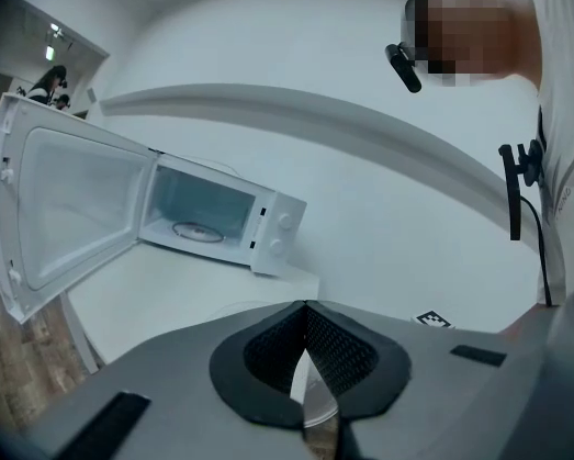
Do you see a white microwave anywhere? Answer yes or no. yes
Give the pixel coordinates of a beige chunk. I can't find the beige chunk in this picture.
